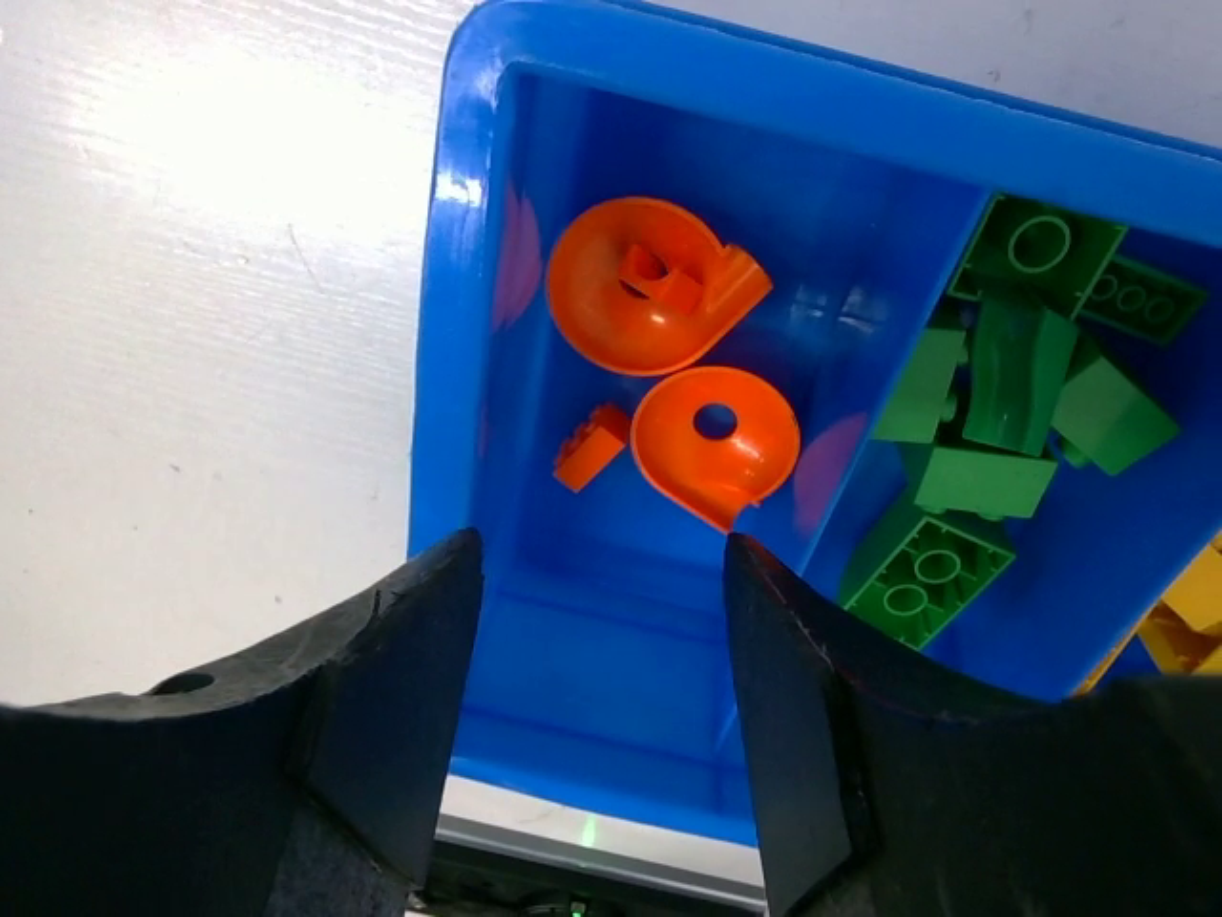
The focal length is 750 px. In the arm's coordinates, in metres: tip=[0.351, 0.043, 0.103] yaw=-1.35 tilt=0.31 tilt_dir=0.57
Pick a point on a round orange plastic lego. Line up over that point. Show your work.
Round orange plastic lego: at (715, 430)
Spot straight below the gripper: (636, 383)
Gap right in the image ≈ 0.022 m
Gap up in the image ≈ -0.022 m
Image right, in the arm's axes = (cos(yaw), sin(yaw)) = (cos(-1.35), sin(-1.35)) = (0.219, -0.976)
Image up, in the arm's axes = (-sin(yaw), cos(yaw)) = (0.976, 0.219)
Move = gap right × image right + gap up × image up = 0.022 × (0.219, -0.976) + (-0.022) × (0.976, 0.219) = (-0.017, -0.026) m
Goal = tip + move = (0.351, 0.043) + (-0.017, -0.026) = (0.334, 0.017) m
Distance to move = √((-0.017)² + (-0.026)²) = 0.031 m
Lined up before the move (within 0.02 m)? 0.031 ≥ 0.02, so no
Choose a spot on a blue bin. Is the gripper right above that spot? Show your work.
Blue bin: at (850, 170)
Spot straight below the gripper: (636, 383)
Gap right in the image ≈ 0.052 m
Gap up in the image ≈ 0.053 m
Image right, in the arm's axes = (cos(yaw), sin(yaw)) = (cos(-1.35), sin(-1.35)) = (0.219, -0.976)
Image up, in the arm's axes = (-sin(yaw), cos(yaw)) = (0.976, 0.219)
Move = gap right × image right + gap up × image up = 0.052 × (0.219, -0.976) + 0.053 × (0.976, 0.219) = (0.063, -0.039) m
Goal = tip + move = (0.351, 0.043) + (0.063, -0.039) = (0.414, 0.004) m
Distance to move = √(0.063² + (-0.039)²) = 0.074 m
Lined up (within 0.02 m)? 0.074 ≥ 0.02, so no
